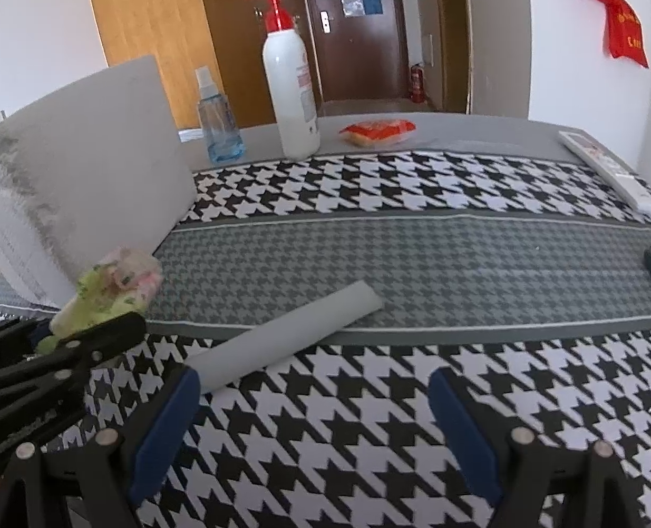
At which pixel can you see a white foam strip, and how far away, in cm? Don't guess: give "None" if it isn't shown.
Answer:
(x=287, y=329), 16.0 cm
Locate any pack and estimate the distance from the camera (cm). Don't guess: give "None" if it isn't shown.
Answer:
(x=113, y=287), 14.7 cm
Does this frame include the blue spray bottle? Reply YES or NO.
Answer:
YES
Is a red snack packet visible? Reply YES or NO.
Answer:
YES
